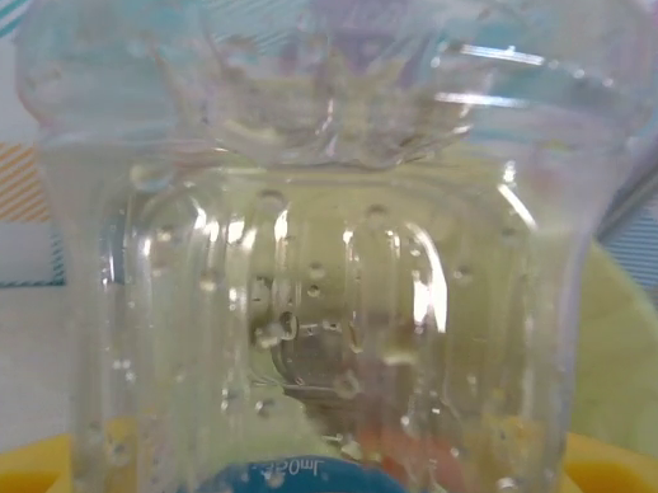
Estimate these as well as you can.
[request] Judge whether the spot at pixel <598, 426> lies more than 20 centimeters away from the camera.
[reply] yes
[request] Compared to the spot at pixel <649, 478>, how much farther from the lens is the spot at pixel <633, 405> (cm)? Just the number.
[reply] 21.5
[request] Tell me the distance from the camera to the spot at pixel <41, 394>. Use cm. Just the number.
[reply] 41.9
[request] Find the distance between the spot at pixel <596, 6> and the spot at pixel <624, 163>. Use cm. Just the number.
[reply] 28.7
[request] Checking: how far is the spot at pixel <41, 394> from the spot at pixel <633, 405> (cm)? Just the number.
[reply] 44.4
[request] Depth to the spot at pixel <56, 346>, please. Use cm. Just the number.
[reply] 45.2
[request] What depth does the camera see the spot at pixel <624, 163> at (cm)? Just the number.
[reply] 70.1
